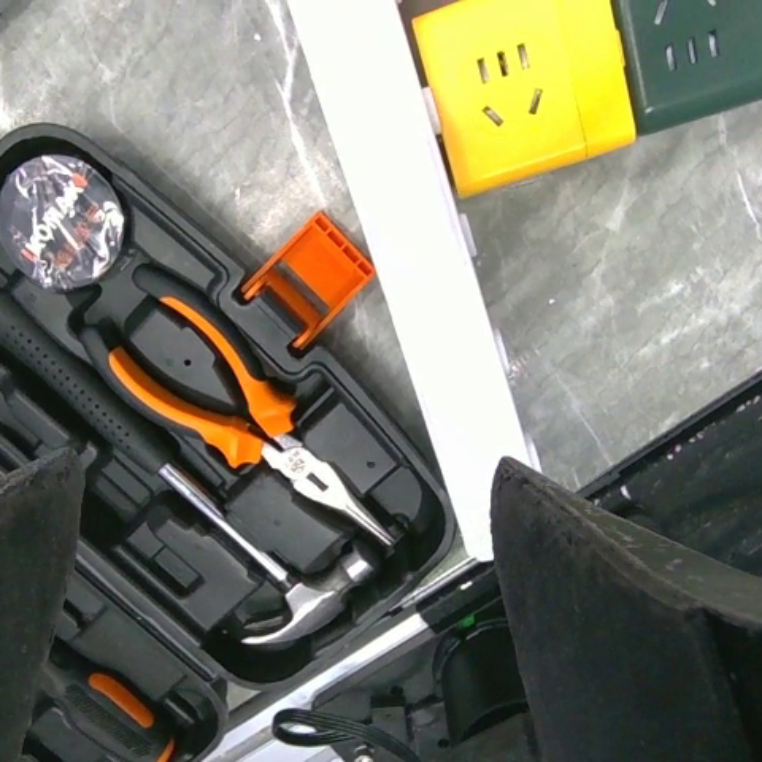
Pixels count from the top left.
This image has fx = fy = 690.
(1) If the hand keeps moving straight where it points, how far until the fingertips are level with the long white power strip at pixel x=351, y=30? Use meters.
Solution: 0.129
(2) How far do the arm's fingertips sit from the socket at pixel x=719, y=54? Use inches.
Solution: 7.6
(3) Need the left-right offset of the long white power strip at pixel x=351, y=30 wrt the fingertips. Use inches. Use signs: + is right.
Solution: 0.6
